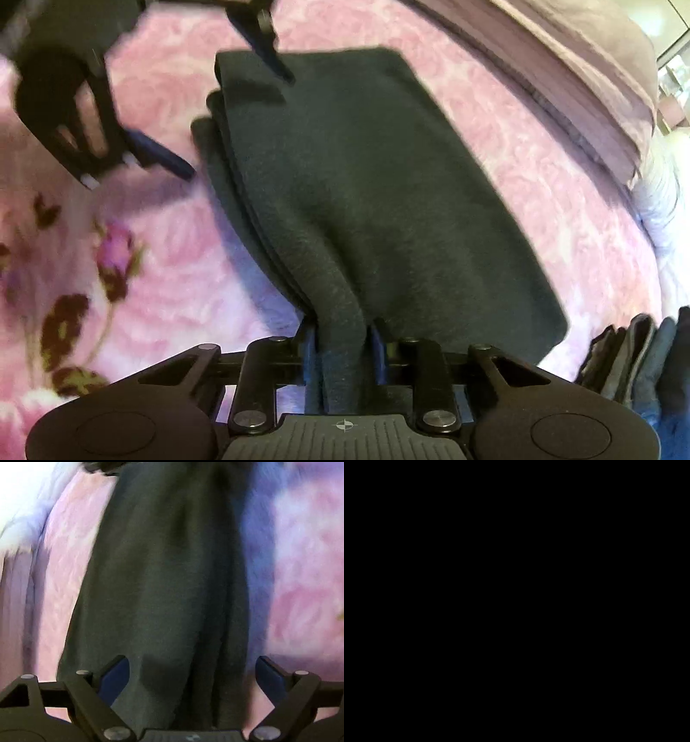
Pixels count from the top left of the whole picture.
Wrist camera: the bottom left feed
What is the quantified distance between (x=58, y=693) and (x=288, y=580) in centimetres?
14.2

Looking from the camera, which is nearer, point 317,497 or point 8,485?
point 317,497

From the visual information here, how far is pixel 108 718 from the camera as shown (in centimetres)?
7.1

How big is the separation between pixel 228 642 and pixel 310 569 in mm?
69

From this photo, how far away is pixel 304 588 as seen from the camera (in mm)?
141

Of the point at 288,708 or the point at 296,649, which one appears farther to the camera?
the point at 296,649

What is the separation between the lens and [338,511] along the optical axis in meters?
0.133

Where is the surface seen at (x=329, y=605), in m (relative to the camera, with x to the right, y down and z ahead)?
(0.089, 0.002, 0.127)

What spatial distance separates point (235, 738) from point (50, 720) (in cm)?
5.4

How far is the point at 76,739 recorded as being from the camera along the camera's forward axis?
59 millimetres

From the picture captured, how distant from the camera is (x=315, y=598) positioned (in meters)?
0.134

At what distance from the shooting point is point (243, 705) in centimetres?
14.5

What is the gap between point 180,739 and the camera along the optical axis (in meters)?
0.062

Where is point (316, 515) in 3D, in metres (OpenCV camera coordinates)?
(0.095, -0.058, 0.144)

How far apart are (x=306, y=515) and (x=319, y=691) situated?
0.402 ft

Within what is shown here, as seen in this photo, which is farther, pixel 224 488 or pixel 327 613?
pixel 224 488

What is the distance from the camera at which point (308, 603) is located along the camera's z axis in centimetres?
13.7
